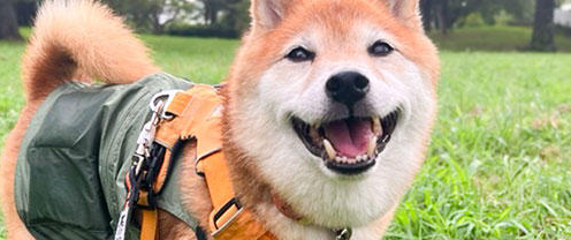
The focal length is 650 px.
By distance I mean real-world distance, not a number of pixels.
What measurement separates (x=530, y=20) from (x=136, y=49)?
1504 inches

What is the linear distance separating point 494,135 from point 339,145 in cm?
282

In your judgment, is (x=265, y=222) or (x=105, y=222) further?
(x=105, y=222)

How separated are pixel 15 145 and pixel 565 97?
5368 millimetres

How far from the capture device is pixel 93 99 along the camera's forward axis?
2.11 metres

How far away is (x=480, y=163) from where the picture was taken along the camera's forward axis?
139 inches

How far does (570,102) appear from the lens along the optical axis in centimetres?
583

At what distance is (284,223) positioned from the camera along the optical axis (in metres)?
1.55

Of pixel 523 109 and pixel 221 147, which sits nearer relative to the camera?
pixel 221 147

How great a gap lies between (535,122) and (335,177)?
3.41 m

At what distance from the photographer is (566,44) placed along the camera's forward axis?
86.1ft

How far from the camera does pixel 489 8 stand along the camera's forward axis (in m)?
34.8

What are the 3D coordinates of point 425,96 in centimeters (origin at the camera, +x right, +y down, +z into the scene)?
(35, -6, 164)

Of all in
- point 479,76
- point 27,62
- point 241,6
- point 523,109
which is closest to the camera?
point 27,62

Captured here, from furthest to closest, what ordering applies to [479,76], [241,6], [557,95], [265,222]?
[241,6]
[479,76]
[557,95]
[265,222]

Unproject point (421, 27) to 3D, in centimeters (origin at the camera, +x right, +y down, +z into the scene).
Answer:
(39, -27, 189)

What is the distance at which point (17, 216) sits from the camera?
208cm

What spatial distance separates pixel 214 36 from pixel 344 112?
27379mm

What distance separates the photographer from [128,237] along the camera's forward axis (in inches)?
72.9

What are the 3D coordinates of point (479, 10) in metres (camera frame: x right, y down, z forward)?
(10.66, -5.97, 36.10)

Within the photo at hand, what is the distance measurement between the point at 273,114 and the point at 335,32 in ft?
0.92

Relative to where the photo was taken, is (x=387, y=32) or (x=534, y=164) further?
(x=534, y=164)

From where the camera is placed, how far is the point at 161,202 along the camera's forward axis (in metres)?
1.71
